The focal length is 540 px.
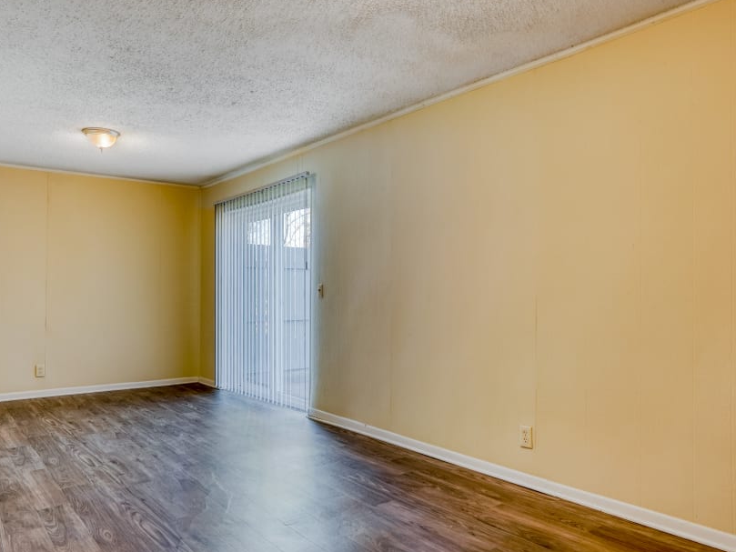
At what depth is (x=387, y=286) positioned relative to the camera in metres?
4.03

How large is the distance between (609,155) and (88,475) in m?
3.49

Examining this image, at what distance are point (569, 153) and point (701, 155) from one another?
25.5 inches

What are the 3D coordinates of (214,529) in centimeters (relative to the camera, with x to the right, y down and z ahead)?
(-72, 118, 248)

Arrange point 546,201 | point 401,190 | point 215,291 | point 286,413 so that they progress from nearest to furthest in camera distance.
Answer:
point 546,201
point 401,190
point 286,413
point 215,291

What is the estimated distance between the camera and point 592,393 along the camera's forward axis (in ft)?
9.07

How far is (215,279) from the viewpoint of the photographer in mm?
6301

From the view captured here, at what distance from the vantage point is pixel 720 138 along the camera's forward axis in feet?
7.74

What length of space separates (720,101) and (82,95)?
3.69m

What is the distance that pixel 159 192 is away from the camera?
6.49 metres

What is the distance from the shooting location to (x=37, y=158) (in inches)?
208

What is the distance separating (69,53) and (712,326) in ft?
11.5

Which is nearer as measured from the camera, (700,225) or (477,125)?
(700,225)

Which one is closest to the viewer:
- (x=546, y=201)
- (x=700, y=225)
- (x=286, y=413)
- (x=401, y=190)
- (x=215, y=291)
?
(x=700, y=225)

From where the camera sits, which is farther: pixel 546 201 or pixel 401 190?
pixel 401 190

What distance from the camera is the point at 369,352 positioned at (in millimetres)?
4163

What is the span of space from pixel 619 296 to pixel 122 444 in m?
3.47

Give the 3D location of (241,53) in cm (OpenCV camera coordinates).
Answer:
(-70, -123, 296)

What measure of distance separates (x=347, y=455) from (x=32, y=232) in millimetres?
4307

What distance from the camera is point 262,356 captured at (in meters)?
5.43

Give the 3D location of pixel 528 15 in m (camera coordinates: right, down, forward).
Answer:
(0.76, -1.24, 2.57)

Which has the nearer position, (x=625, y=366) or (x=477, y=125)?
(x=625, y=366)

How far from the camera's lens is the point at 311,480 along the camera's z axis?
3140 mm
